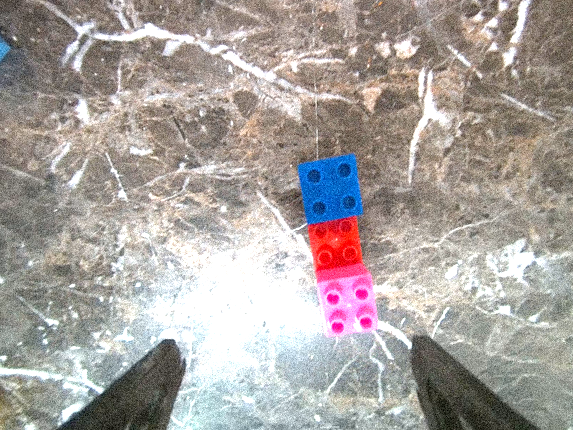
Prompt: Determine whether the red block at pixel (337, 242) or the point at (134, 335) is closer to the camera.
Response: Pretty sure it's the red block at pixel (337, 242).

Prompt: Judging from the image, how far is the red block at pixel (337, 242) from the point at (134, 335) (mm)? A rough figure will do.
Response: Approximately 170 mm.

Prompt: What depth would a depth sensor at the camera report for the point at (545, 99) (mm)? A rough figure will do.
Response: About 153 mm from the camera.

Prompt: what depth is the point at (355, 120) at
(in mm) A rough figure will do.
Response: 163 mm from the camera.

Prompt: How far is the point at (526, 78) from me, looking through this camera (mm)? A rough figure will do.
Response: 152 mm, roughly.

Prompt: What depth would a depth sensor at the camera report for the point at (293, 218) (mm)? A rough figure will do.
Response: Its depth is about 174 mm.

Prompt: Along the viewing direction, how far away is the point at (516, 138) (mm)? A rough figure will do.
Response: Estimated at 157 mm.

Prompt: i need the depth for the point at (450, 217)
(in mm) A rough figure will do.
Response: 167 mm or so.

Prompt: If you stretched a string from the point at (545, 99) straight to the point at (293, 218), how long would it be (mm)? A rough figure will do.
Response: Roughly 184 mm in a straight line.

